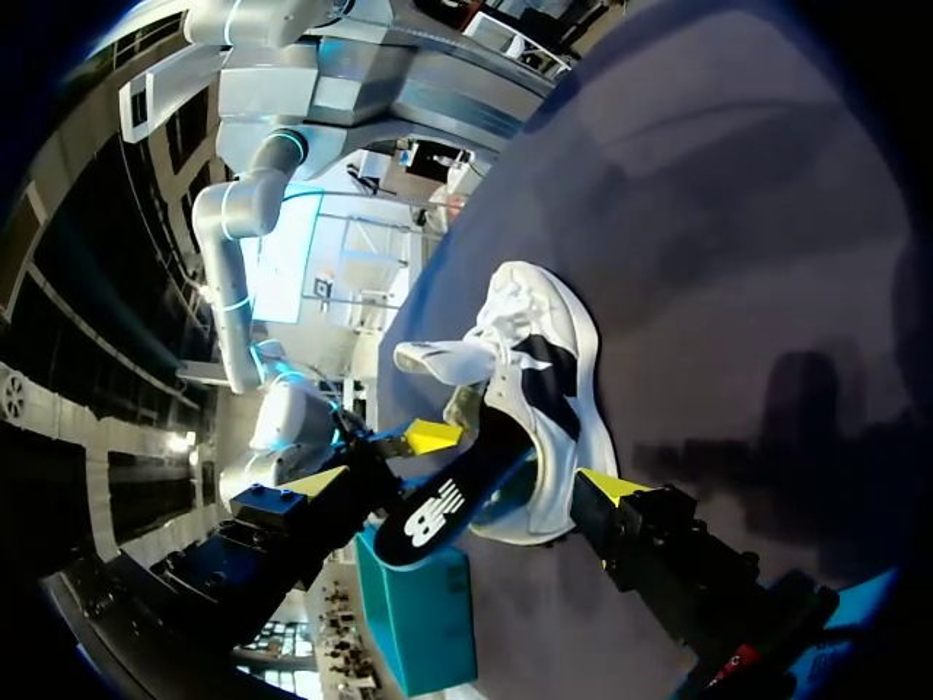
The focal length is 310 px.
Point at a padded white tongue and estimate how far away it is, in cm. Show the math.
Pixel: (458, 363)
Edge pixels: (444, 341), (444, 382)
Size in the image = 382 − 341 = 41 px
Physical size ≈ 3.1 cm
Depth = focal length × physical size / size in the image = 310 × 3.1 / 41 = 23.4 cm
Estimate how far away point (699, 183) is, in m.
0.166
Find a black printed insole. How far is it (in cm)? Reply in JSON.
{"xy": [435, 514], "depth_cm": 15.9}
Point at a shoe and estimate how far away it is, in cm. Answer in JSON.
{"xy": [532, 341], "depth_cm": 26.3}
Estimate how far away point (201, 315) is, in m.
5.391
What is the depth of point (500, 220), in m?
0.446
